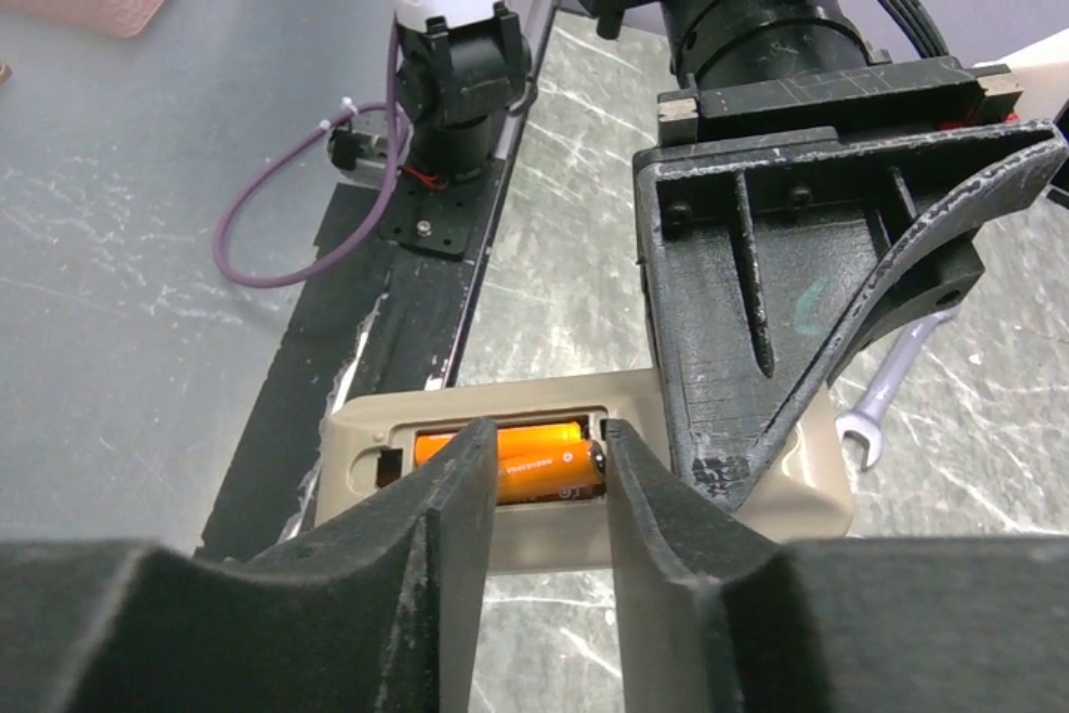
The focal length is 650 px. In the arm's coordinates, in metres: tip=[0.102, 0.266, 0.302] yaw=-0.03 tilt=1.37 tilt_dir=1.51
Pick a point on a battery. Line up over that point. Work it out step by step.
Battery: at (550, 474)
Where the gripper would land: (545, 442)
Error right in the picture ≈ 0.001 m
Error up in the picture ≈ -0.008 m
Picture right, in the arm's axes = (cos(yaw), sin(yaw)) = (cos(-0.03), sin(-0.03)) = (1.000, -0.030)
Picture up, in the arm's axes = (-sin(yaw), cos(yaw)) = (0.030, 1.000)
Move = error right × picture right + error up × picture up = 0.001 × (1.000, -0.030) + (-0.008) × (0.030, 1.000) = (0.001, -0.008) m
Goal = tip + move = (0.102, 0.266) + (0.001, -0.008) = (0.103, 0.258) m
Distance to move = √(0.001² + (-0.008)²) = 0.008 m
Lined up before the move (within 0.02 m)? 0.008 < 0.02, so yes
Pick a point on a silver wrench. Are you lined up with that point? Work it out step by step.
Silver wrench: at (860, 419)
Where the gripper would land: (545, 442)
Error right in the picture ≈ 0.287 m
Error up in the picture ≈ 0.143 m
Picture right, in the arm's axes = (cos(yaw), sin(yaw)) = (cos(-0.03), sin(-0.03)) = (1.000, -0.030)
Picture up, in the arm's axes = (-sin(yaw), cos(yaw)) = (0.030, 1.000)
Move = error right × picture right + error up × picture up = 0.287 × (1.000, -0.030) + 0.143 × (0.030, 1.000) = (0.291, 0.134) m
Goal = tip + move = (0.102, 0.266) + (0.291, 0.134) = (0.393, 0.400) m
Distance to move = √(0.291² + 0.134²) = 0.320 m
Lined up (within 0.02 m)? 0.320 ≥ 0.02, so no
